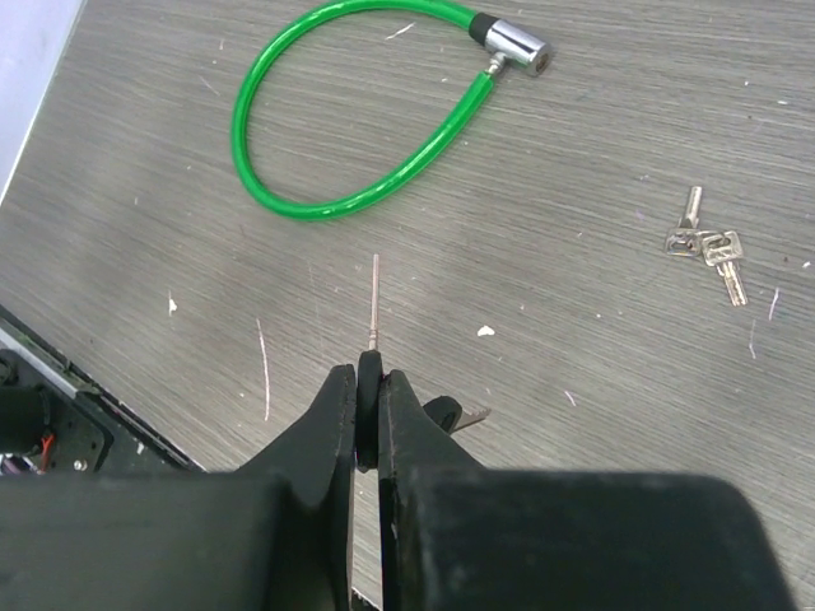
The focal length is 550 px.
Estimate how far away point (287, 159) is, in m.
0.447
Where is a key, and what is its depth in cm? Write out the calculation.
Location: (720, 247)
Opposite edges: (716, 233), (740, 305)
Apparent size = sqrt((740 - 716)^2 + (305 - 233)^2) = 76 px
Physical size: about 4.1 cm
Depth = focal length * physical size / apparent size = 550 * 4.1 / 76 = 29.7 cm
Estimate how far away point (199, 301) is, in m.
0.465
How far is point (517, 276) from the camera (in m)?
0.346
